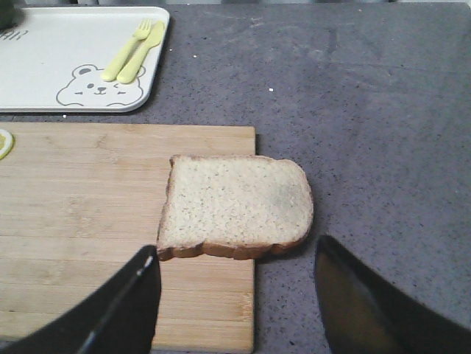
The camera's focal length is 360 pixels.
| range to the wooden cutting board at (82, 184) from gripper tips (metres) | 0.30 |
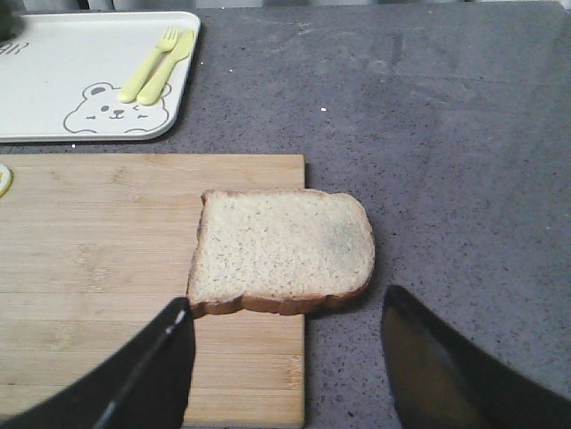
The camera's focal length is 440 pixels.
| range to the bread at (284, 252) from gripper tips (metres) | 0.22 |
